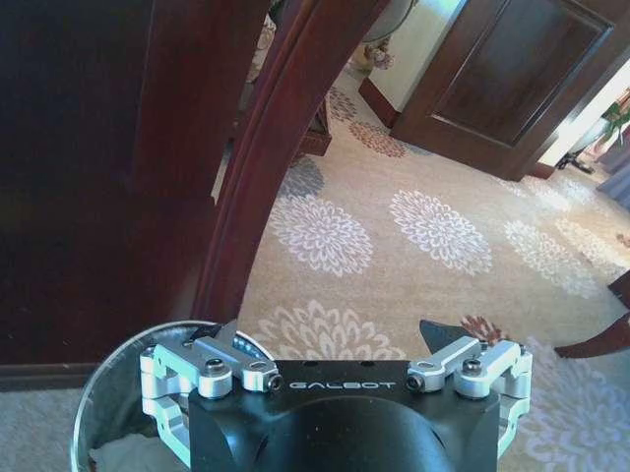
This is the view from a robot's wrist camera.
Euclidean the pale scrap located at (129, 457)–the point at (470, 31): 73.9 inches.
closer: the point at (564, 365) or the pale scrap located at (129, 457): The pale scrap located at (129, 457).
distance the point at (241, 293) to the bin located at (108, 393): 8.7 inches.
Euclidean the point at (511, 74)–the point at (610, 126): 59.9 inches.
